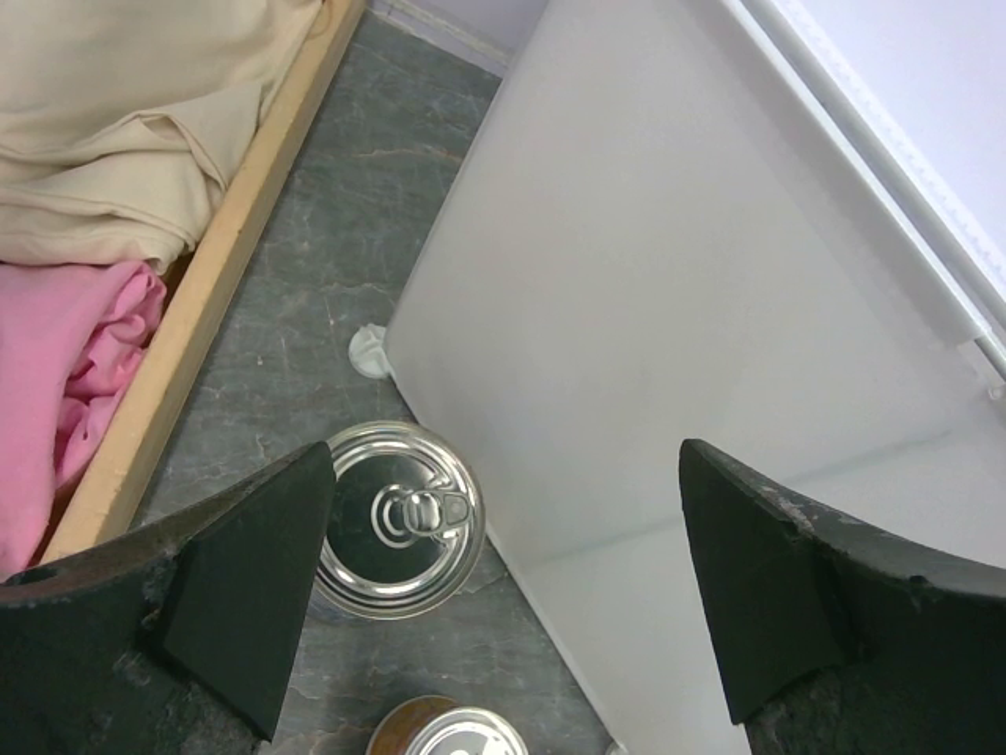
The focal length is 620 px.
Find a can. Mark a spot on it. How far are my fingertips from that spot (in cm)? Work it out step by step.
Where the fingertips would meet: at (503, 455), depth ≈ 14.9 cm
Can: at (406, 526), depth ≈ 26.8 cm
Ahead = object depth - fingertip depth = 26.8 - 14.9 = 11.9 cm
Right of the fingertips ≈ -4.4 cm
Down from the fingertips ≈ 4.6 cm
Straight-line distance = √(ahead² + right² + down²) = √(11.9² + (-4.4)² + 4.6²) = 13.5 cm
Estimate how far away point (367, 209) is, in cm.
44.9
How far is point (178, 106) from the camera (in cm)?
33.1
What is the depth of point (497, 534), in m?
0.37
